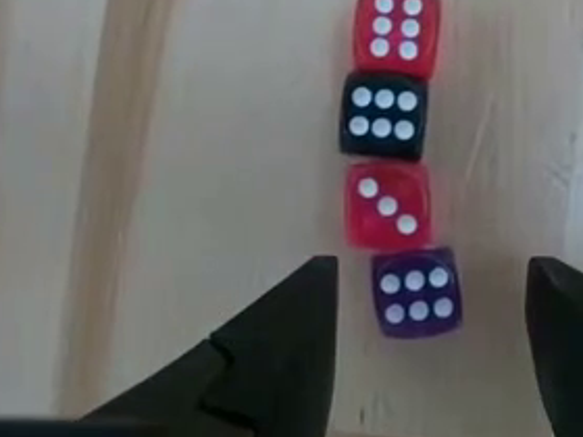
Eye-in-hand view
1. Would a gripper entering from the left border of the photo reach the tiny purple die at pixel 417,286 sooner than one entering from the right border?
no
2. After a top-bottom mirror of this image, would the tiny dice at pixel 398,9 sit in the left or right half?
right
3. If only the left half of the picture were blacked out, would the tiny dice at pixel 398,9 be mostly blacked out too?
no
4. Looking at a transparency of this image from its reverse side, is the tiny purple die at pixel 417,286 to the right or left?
left
